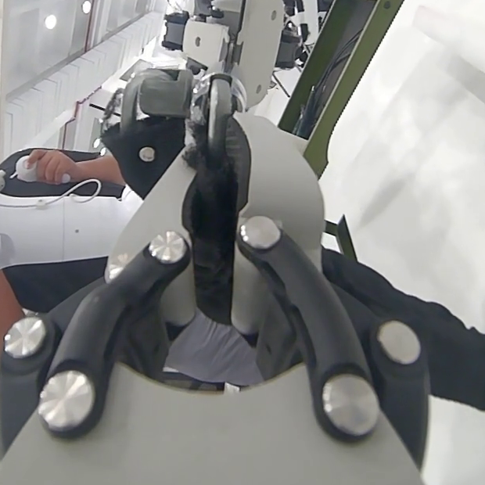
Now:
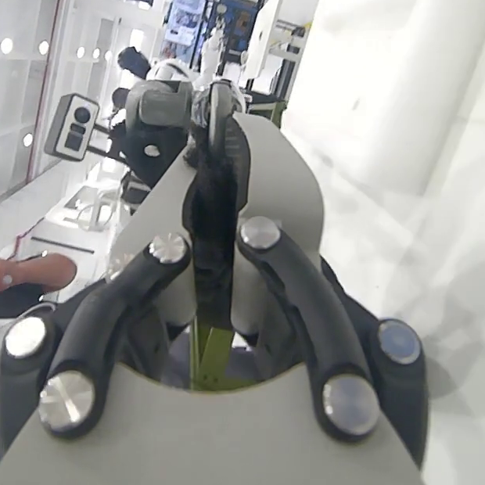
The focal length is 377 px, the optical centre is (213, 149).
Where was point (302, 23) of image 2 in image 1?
out of view
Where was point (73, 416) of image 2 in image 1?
on the gripper
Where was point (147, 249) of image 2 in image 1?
on the gripper
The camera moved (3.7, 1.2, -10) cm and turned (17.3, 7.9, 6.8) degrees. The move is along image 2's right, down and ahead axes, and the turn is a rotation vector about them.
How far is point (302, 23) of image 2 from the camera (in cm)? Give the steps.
In image 1: out of view, so can't triangulate
Depth by eye: about 395.7 cm
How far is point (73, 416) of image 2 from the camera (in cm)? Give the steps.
In image 1: it moves with the camera, so can't triangulate
Depth by eye: about 5.5 cm
